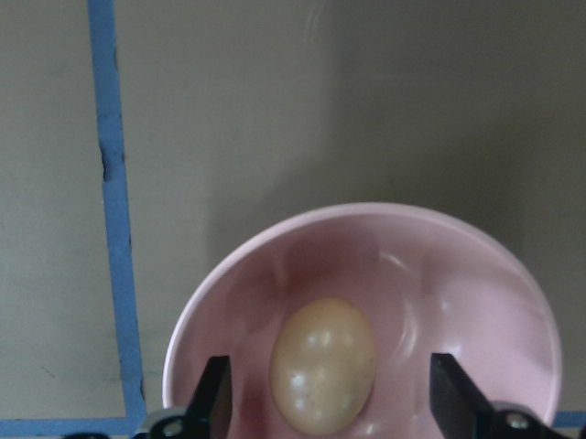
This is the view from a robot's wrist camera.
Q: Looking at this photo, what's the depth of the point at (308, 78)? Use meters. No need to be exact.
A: 0.17
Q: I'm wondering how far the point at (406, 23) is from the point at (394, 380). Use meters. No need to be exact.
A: 0.15
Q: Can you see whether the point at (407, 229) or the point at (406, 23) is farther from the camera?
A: point at (406, 23)
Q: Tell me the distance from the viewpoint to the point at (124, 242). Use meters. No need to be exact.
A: 0.18
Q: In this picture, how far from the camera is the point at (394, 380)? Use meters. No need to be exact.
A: 0.19
